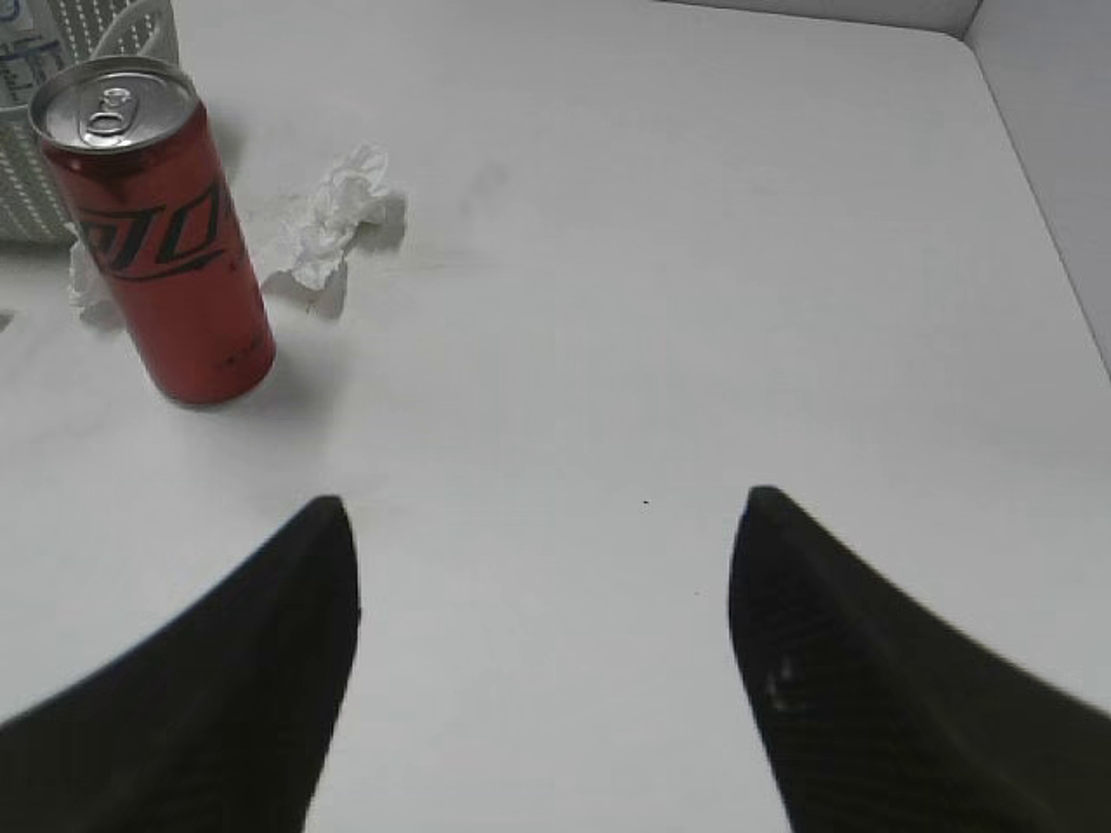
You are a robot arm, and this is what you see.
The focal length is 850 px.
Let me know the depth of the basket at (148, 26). 45 centimeters.
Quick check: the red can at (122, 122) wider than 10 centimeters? No.
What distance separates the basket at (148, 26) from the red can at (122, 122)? 22 centimeters.
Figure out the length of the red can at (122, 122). 14 centimeters.
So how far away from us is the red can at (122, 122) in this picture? 28 centimeters.
